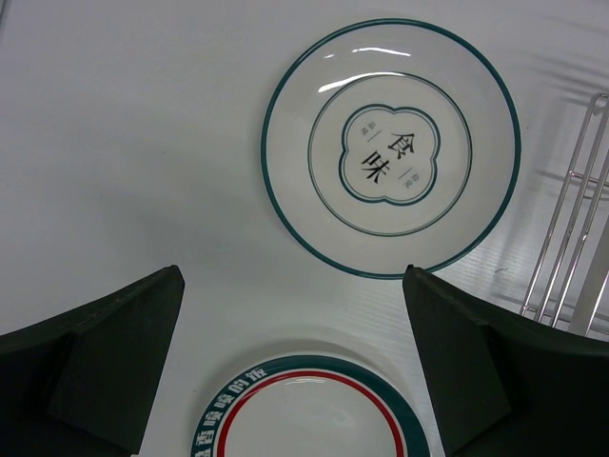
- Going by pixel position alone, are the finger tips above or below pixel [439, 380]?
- Above
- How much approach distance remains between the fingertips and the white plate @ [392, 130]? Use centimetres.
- Approx. 17.3 cm
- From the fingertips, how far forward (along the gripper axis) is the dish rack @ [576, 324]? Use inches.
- Approx. 0.6 in
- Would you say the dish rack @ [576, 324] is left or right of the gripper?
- Right
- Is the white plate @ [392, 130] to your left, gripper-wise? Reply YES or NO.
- NO
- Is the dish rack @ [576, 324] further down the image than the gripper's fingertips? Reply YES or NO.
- YES
